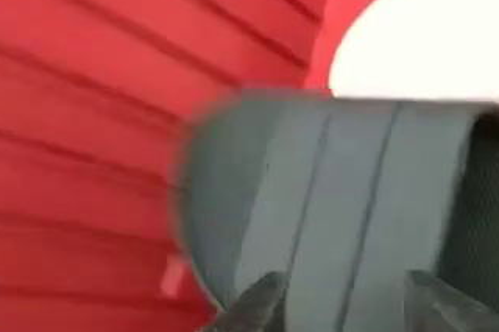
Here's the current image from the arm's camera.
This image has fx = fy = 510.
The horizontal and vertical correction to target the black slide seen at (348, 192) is 0.2 inches to the right and 0.4 inches up.
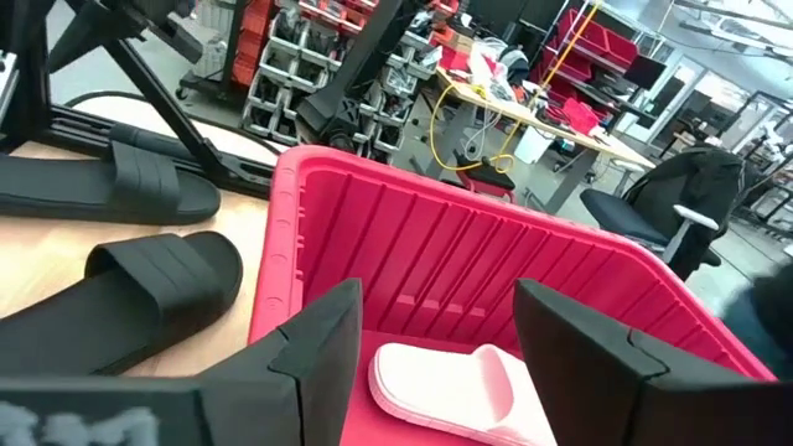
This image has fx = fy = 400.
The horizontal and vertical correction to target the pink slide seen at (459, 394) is 2.1 inches to the right and 10.2 inches down.
